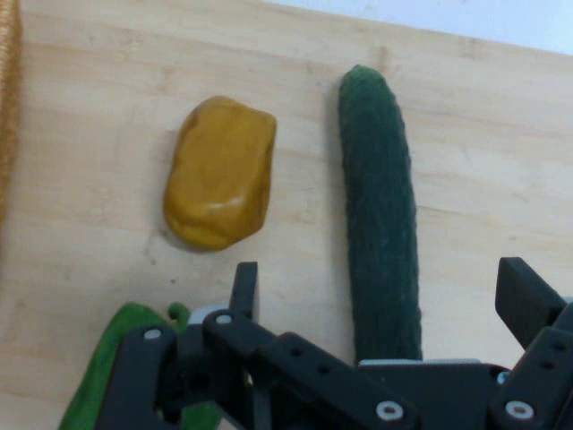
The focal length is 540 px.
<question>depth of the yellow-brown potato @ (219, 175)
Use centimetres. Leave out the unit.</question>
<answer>28.4</answer>
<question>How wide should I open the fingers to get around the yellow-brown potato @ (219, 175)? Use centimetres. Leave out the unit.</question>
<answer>5.5</answer>
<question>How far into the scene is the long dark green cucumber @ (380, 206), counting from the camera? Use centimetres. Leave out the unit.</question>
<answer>29.7</answer>
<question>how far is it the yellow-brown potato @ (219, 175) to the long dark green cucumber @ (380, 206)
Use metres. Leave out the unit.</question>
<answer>0.089</answer>
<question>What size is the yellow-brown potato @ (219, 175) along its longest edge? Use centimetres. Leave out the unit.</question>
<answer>8.6</answer>
